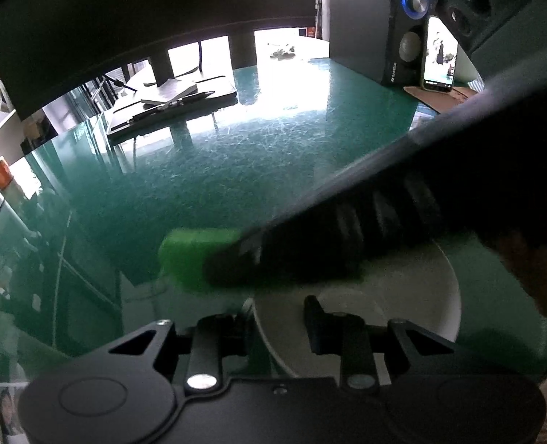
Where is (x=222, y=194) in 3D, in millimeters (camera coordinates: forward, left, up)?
(265, 51, 28)

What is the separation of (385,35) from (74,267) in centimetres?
57.6

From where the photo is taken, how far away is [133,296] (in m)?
0.198

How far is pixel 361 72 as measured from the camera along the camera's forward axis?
1.575 ft

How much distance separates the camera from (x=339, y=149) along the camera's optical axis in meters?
0.303

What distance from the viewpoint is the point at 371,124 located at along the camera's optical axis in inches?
13.45

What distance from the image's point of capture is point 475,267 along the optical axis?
191mm

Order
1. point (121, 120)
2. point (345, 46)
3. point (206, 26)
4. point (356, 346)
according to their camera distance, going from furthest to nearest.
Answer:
point (345, 46), point (121, 120), point (206, 26), point (356, 346)

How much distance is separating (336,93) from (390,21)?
0.592ft

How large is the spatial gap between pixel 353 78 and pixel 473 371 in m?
0.538

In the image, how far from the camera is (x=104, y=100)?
1974 millimetres

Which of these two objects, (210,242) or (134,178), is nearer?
(210,242)

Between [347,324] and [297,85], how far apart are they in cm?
44.7

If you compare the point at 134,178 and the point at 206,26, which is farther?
the point at 206,26

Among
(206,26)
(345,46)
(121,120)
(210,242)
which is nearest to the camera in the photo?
(210,242)

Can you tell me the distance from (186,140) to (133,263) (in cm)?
18.9

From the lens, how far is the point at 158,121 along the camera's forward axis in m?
0.389

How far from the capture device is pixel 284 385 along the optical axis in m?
0.059

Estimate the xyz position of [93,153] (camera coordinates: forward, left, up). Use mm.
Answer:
(358, 292, 115)

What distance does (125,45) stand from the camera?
31.1 centimetres

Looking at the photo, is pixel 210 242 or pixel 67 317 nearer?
pixel 210 242

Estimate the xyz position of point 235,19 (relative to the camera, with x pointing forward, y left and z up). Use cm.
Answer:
(34.3, 6.4, 32.8)

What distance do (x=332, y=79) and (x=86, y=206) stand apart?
0.459 meters
